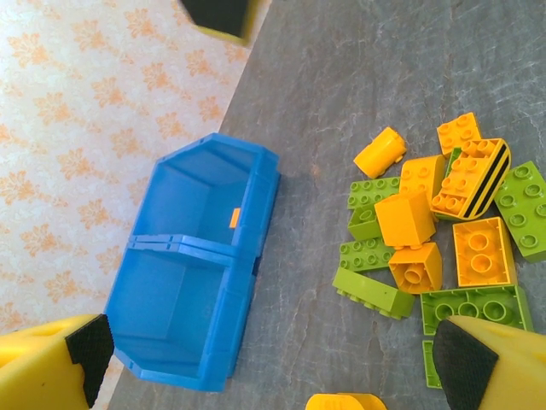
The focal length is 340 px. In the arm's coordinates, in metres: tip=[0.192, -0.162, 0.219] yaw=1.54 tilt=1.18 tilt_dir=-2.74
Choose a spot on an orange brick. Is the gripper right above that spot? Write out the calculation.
Orange brick: at (484, 255)
Where the gripper would land: (511, 376)
Offset right in the image ≈ 0.014 m, after correcting for the viewing angle (in raw pixels, the point is left of the landing spot)
Offset up in the image ≈ 0.073 m
Image right, in the arm's axes = (cos(yaw), sin(yaw)) = (cos(1.54), sin(1.54)) = (0.031, 1.000)
Image up, in the arm's axes = (-sin(yaw), cos(yaw)) = (-1.000, 0.031)
Move = offset right * image right + offset up * image up = 0.014 * (0.031, 1.000) + 0.073 * (-1.000, 0.031) = (-0.073, 0.016) m
New position = tip + move = (0.192, -0.162) + (-0.073, 0.016) = (0.119, -0.146) m
Distance to move = sqrt((-0.073)^2 + 0.016^2) = 0.075 m
Lined up (within 0.02 m)? 0.075 >= 0.02, so no
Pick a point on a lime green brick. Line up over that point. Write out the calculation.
Lime green brick: at (370, 254)
Where the gripper would land: (511, 376)
Offset right in the image ≈ -0.077 m
Offset up in the image ≈ 0.107 m
Image right, in the arm's axes = (cos(yaw), sin(yaw)) = (cos(1.54), sin(1.54)) = (0.031, 1.000)
Image up, in the arm's axes = (-sin(yaw), cos(yaw)) = (-1.000, 0.031)
Move = offset right * image right + offset up * image up = -0.077 * (0.031, 1.000) + 0.107 * (-1.000, 0.031) = (-0.109, -0.074) m
New position = tip + move = (0.192, -0.162) + (-0.109, -0.074) = (0.083, -0.236) m
Distance to move = sqrt((-0.109)^2 + (-0.074)^2) = 0.132 m
Lined up to begin with (within 0.02 m)? 0.132 >= 0.02, so no
